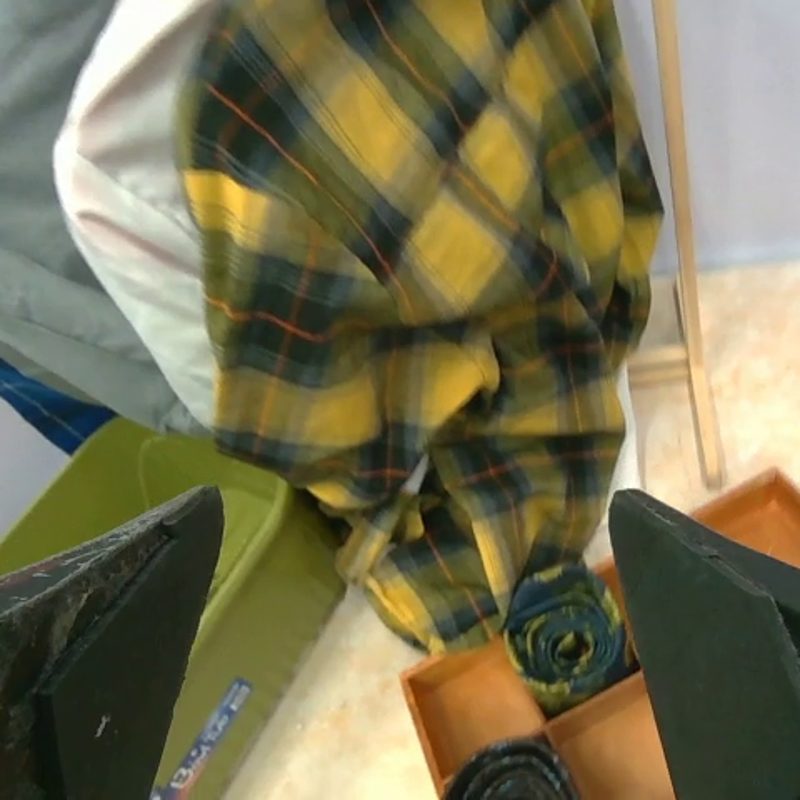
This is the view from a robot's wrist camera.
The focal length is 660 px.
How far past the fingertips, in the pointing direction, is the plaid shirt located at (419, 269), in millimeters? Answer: About 222 millimeters along the axis.
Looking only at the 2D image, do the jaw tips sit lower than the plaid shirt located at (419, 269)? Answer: Yes.
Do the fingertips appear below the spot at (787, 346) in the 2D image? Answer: Yes.
